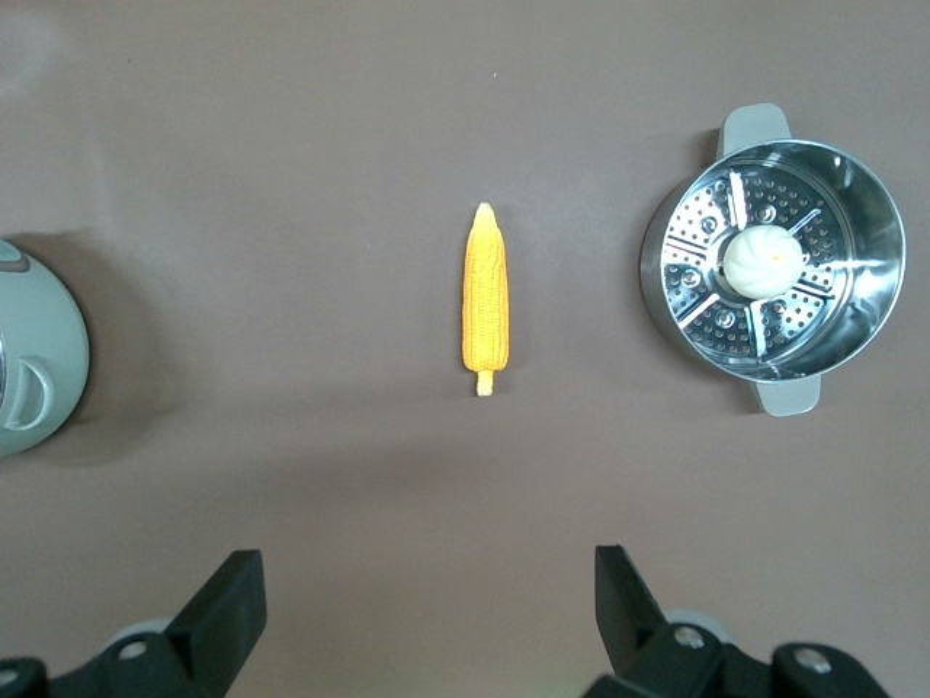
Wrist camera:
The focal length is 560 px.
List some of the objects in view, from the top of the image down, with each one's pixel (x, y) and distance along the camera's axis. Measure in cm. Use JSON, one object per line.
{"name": "white egg", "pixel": [765, 262], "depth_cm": 56.9}
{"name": "metal steamer pot", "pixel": [775, 266], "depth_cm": 56.7}
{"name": "yellow corn cob", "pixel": [486, 342], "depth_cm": 59.2}

